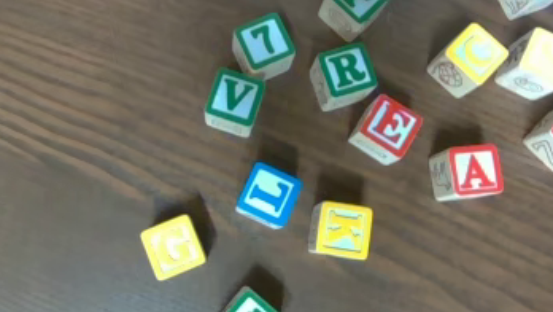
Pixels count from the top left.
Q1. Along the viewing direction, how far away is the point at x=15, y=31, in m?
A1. 0.334 m

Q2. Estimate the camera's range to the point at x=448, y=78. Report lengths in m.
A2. 0.348 m

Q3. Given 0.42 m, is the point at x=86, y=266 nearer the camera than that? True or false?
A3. true

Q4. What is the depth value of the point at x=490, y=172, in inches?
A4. 12.6 in

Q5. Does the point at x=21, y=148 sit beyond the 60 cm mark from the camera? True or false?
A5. false

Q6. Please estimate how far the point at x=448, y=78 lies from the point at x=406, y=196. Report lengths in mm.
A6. 81 mm

